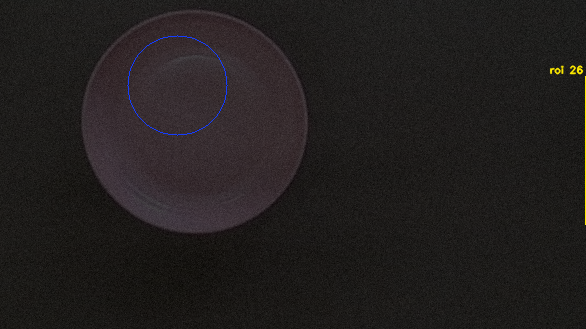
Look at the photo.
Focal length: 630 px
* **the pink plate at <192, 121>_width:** 7.8 inches
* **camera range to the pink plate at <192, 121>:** 22.6 inches
